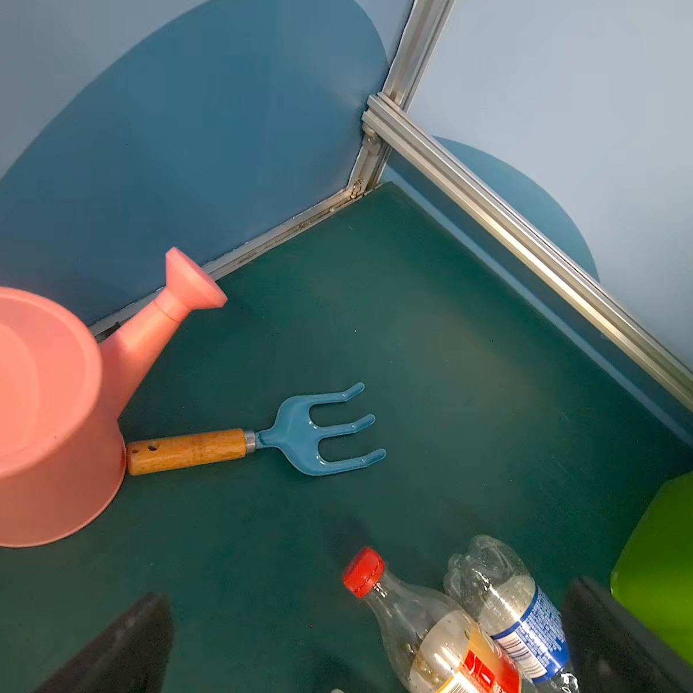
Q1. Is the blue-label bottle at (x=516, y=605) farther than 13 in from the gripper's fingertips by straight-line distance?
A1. no

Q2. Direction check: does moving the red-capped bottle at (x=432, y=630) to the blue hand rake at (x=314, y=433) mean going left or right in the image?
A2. left

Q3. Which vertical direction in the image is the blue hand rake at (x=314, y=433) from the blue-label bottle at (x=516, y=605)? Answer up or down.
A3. up

